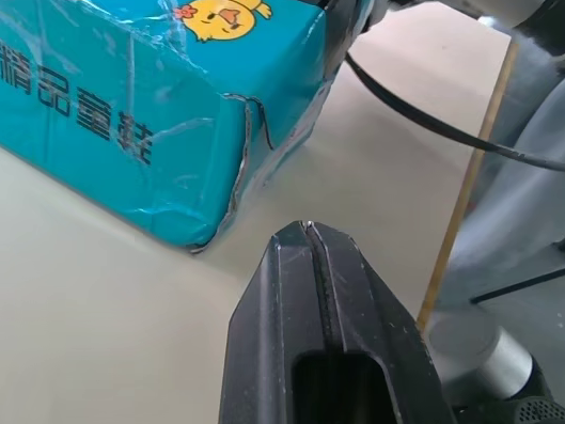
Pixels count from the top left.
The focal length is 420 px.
The distance between the lens and the spot at (45, 126) is 17.1cm.
Given the spot at (103, 147) and the spot at (225, 65), the farther one from the lens is the spot at (103, 147).
Checking the spot at (457, 354) against the spot at (342, 3), the farther from the camera turns out to be the spot at (457, 354).
The z-distance from the camera to the spot at (420, 249) is 23.7cm.
